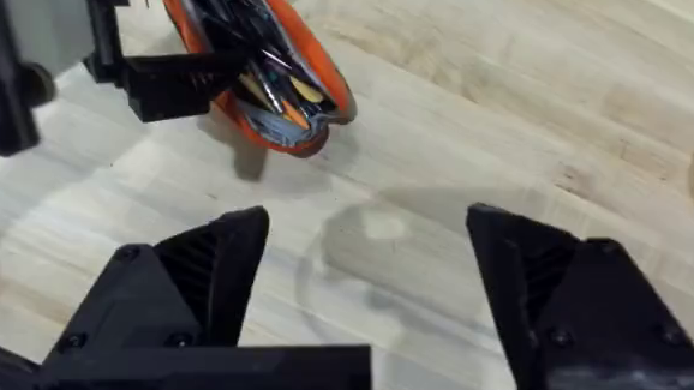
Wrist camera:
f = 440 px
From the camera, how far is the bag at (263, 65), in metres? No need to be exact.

Approximately 0.44 metres.

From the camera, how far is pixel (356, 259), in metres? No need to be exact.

Approximately 0.47 metres.

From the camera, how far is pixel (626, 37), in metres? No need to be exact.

Approximately 0.46 metres.

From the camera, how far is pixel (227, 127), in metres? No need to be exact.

Approximately 0.48 metres.

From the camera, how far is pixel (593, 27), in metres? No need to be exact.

Approximately 0.46 metres.

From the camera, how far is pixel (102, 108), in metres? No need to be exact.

Approximately 0.48 metres.

